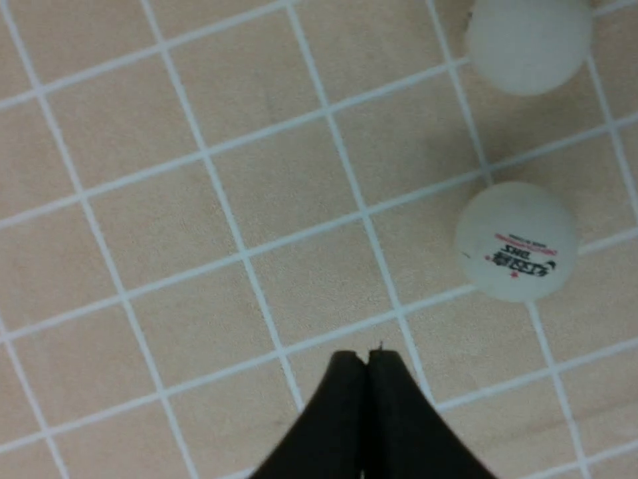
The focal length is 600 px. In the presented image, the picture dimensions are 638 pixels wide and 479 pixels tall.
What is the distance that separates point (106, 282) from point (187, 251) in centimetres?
3.2

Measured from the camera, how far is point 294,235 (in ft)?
0.727

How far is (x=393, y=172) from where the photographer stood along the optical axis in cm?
21.8

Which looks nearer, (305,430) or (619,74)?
(305,430)

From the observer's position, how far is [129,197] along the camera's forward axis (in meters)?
0.223

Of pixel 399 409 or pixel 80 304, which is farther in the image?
pixel 80 304

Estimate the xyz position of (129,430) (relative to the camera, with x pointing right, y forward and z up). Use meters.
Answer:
(-0.071, 0.232, -0.072)

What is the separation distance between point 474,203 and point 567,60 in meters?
0.051

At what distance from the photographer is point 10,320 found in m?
0.229

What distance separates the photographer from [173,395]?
22.9cm

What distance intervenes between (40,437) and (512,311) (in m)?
0.184

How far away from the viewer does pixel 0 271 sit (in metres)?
0.227

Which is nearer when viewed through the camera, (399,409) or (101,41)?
(399,409)

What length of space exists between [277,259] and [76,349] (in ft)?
0.270

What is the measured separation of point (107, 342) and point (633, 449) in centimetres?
20.3

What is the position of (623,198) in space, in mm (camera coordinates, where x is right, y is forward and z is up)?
(112, 216, 15)

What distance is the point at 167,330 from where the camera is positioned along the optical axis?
0.227m

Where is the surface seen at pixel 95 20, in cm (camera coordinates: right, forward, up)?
(-7.8, 21.8, 7.7)

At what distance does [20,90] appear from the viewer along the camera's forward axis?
0.221 metres

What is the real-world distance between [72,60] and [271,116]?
0.236 ft

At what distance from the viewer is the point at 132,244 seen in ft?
0.736
